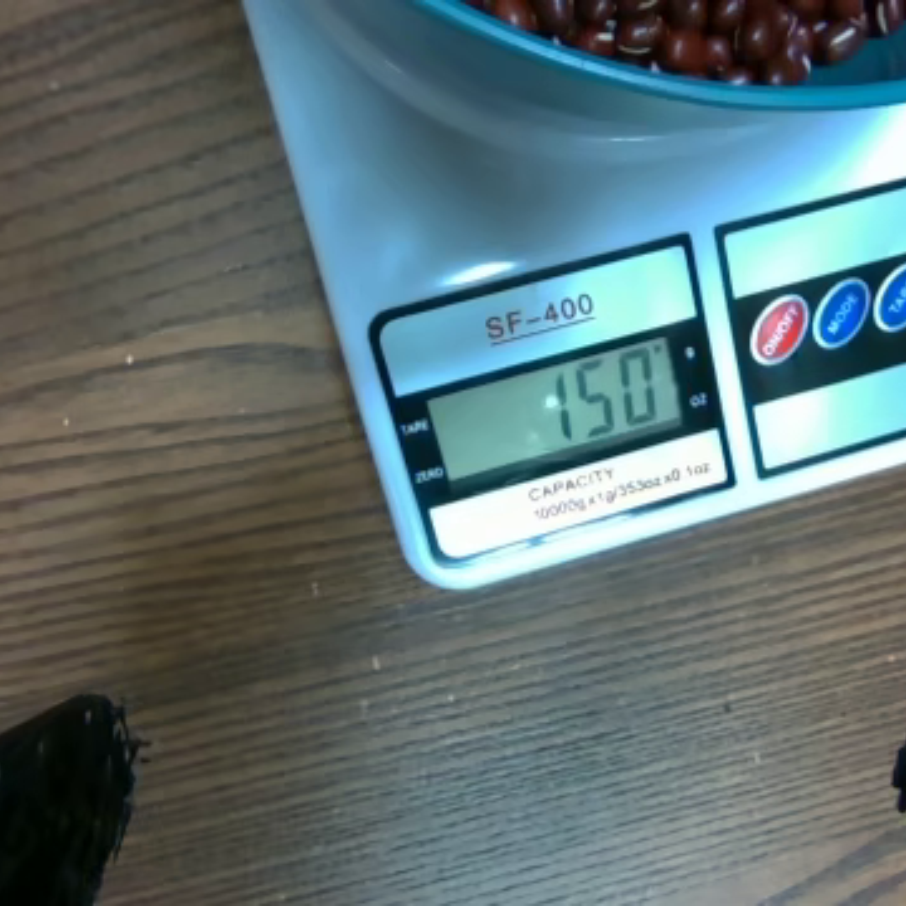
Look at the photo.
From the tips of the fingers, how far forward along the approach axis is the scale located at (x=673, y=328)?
3.8 inches
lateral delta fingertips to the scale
right: 1.2 inches
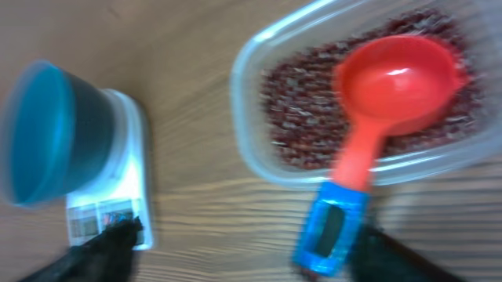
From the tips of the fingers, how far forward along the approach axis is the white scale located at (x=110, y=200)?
7.6 inches
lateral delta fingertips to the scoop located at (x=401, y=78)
right: 3.9 inches
